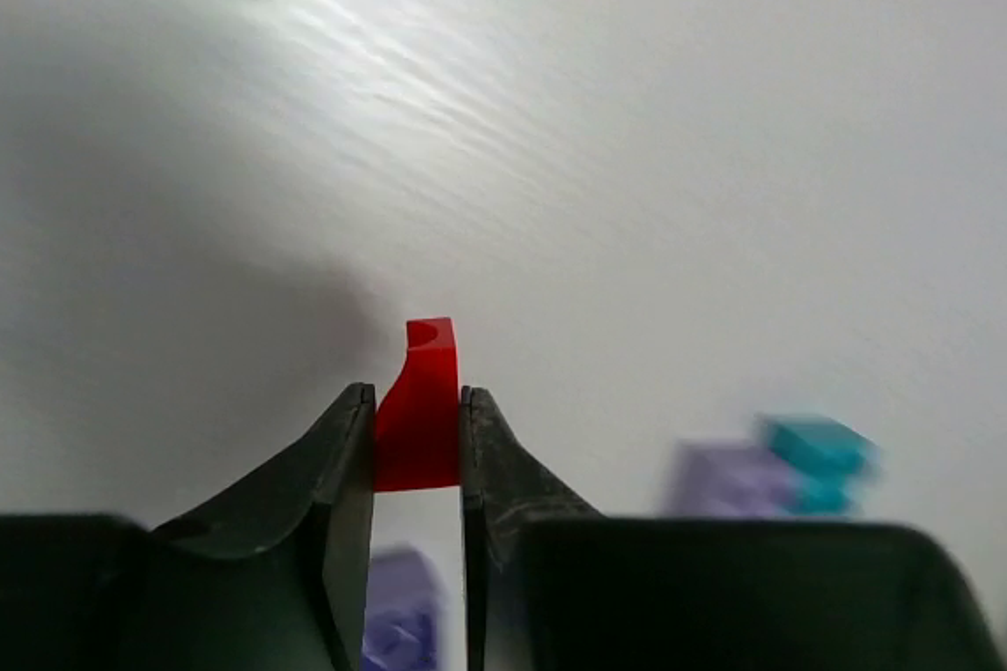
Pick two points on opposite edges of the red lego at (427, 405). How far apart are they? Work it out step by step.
True size: about 1.5 cm
Edge pixels: (381, 405), (458, 405)
Size in the image = 458 - 381 = 77 px
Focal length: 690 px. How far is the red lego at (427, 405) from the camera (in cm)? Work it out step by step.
Distance from the camera = focal length * true size / size in the image = 690 * 1.5 / 77 = 13.4 cm
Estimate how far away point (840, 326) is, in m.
0.248
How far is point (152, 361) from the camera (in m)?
0.169
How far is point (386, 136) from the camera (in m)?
0.169
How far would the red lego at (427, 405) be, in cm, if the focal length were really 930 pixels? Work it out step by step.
Distance from the camera = focal length * true size / size in the image = 930 * 1.5 / 77 = 18.1 cm
